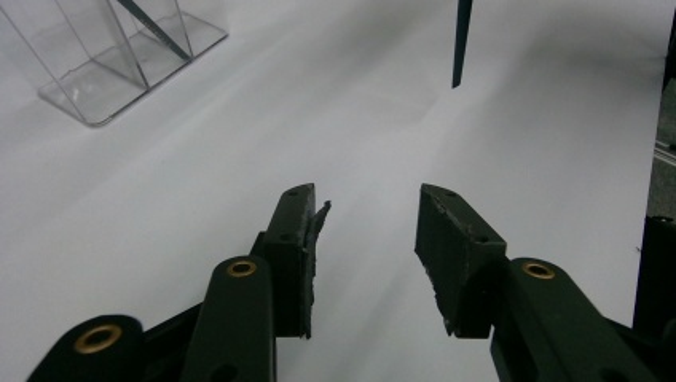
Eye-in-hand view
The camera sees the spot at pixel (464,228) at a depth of 7.6 cm.
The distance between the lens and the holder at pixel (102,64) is 19.7 cm.
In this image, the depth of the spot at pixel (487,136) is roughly 23.6 cm.
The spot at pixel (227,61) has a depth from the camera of 25.7 cm.
